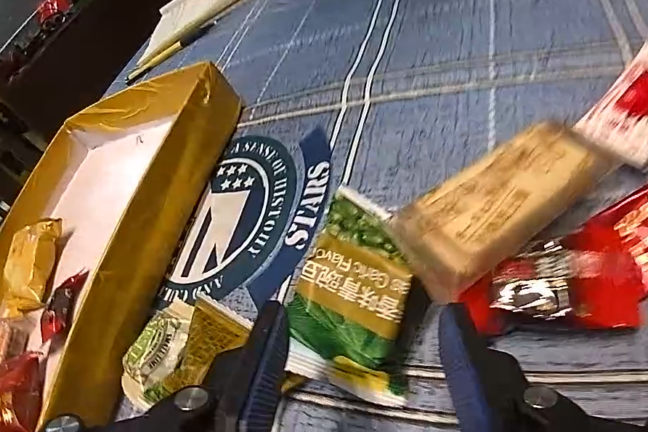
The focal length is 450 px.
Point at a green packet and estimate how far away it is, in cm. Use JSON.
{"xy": [357, 306], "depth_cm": 14.4}
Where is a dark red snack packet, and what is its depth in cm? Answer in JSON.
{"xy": [54, 319], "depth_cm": 23.2}
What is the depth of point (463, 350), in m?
0.094
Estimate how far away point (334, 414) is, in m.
0.147
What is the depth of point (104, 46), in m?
1.157
